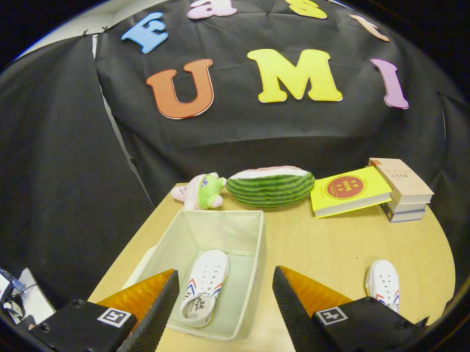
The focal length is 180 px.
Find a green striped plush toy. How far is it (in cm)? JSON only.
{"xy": [266, 187], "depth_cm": 55.1}
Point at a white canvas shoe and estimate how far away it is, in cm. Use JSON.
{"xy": [208, 275], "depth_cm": 36.5}
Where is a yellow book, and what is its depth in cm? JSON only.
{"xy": [354, 190], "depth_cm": 48.0}
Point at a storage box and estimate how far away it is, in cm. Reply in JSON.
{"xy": [203, 231], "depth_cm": 42.7}
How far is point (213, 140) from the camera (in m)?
0.797
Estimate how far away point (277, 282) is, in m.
0.130
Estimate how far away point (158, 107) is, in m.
0.754
